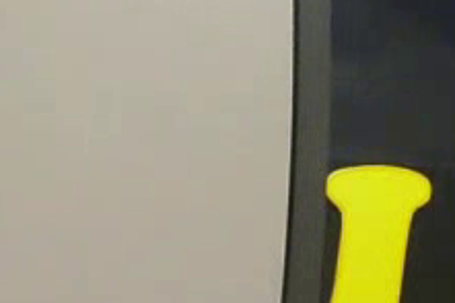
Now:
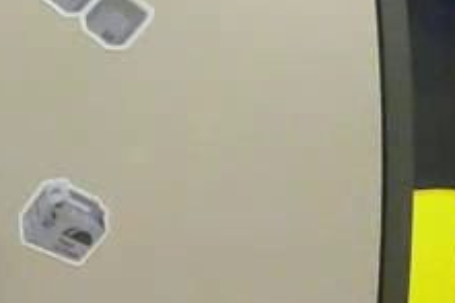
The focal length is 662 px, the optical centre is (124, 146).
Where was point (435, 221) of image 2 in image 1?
[375, 199]
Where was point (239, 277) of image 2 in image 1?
[122, 245]
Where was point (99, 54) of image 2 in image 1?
out of view
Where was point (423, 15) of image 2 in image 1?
out of view
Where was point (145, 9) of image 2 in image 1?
out of view
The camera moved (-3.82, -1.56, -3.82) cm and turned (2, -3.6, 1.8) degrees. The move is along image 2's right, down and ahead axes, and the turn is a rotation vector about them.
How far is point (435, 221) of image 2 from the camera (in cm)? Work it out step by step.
In image 1: (375, 199)
Lens distortion: too large to triangulate
Depth ≈ 70.1 cm
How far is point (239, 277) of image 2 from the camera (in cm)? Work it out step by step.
In image 1: (122, 245)
Lens distortion: too large to triangulate
Depth ≈ 31.6 cm
